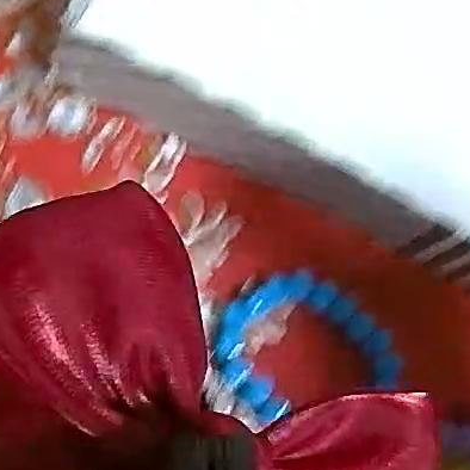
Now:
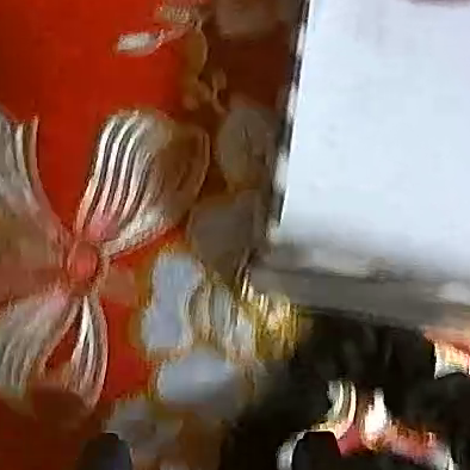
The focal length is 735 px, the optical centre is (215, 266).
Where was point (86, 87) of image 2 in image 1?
out of view
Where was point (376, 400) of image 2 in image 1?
hidden
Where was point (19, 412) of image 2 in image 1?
out of view
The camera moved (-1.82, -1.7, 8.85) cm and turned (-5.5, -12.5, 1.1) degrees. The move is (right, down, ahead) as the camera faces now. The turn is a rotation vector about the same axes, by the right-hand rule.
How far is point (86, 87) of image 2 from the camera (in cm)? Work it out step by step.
Match in image 1: out of view, so can't triangulate
Depth by eye ≈ 15.4 cm
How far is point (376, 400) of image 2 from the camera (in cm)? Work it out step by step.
Match in image 1: hidden, so can't triangulate
Depth by eye ≈ 14.4 cm
